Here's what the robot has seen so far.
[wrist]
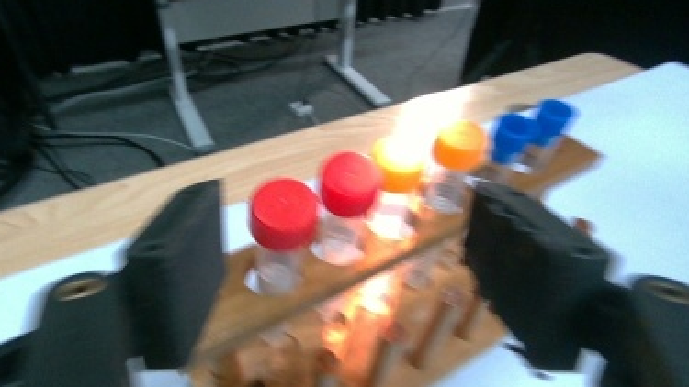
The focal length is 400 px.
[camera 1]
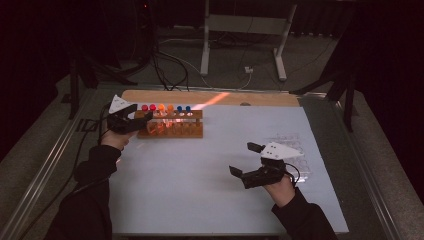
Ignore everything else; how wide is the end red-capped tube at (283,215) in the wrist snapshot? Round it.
Roughly 2 cm.
